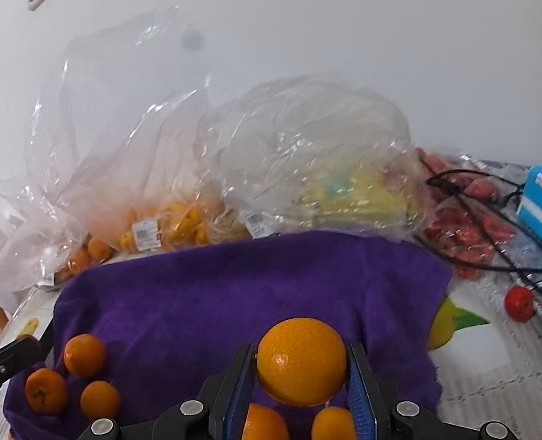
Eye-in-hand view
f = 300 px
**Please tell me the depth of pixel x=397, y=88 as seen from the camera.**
It's roughly 34.1 cm from the lens.

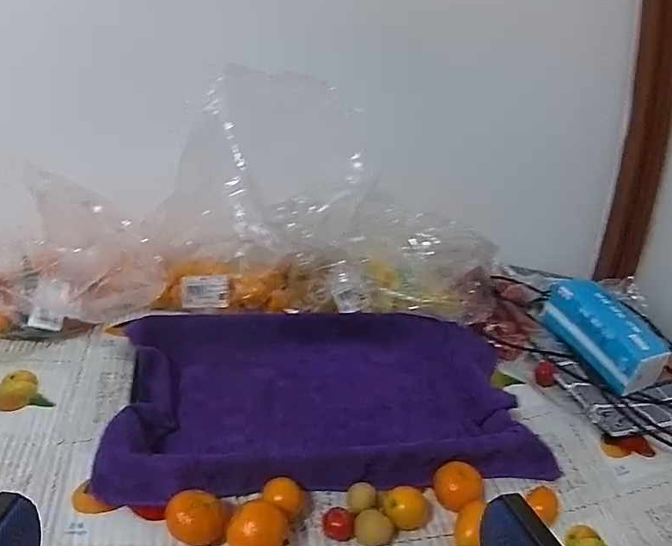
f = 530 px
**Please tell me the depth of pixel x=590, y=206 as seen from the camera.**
It's roughly 79.4 cm from the lens.

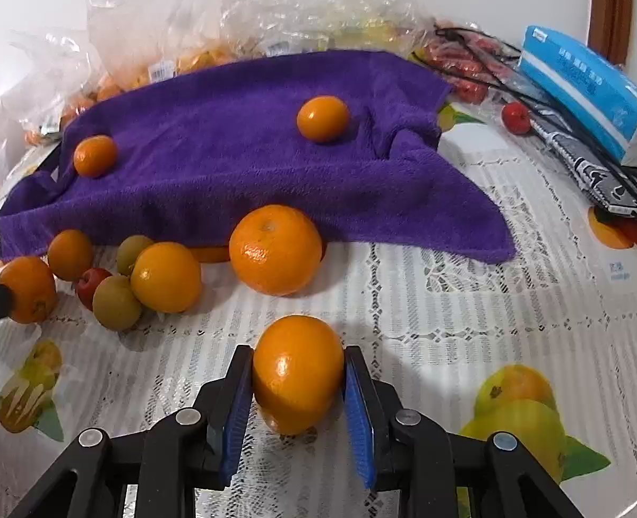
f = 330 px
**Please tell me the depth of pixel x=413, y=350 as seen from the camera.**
It's roughly 12.5 cm from the lens.

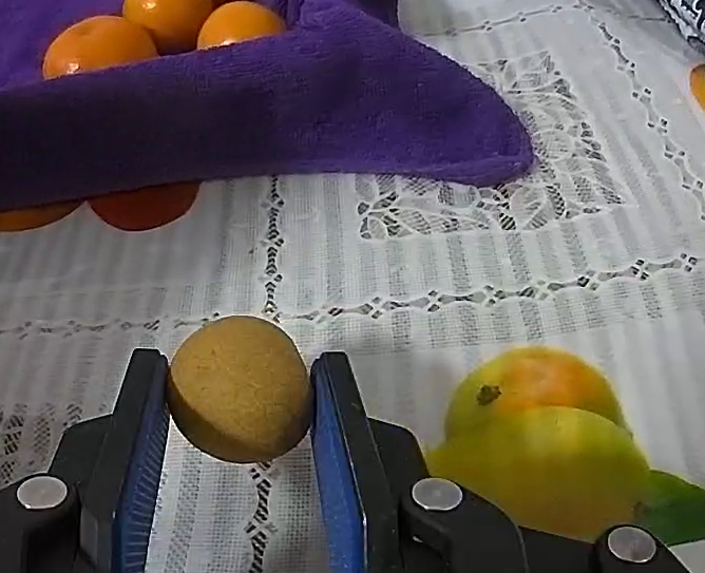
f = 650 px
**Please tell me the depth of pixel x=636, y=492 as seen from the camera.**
It's roughly 12.2 cm from the lens.

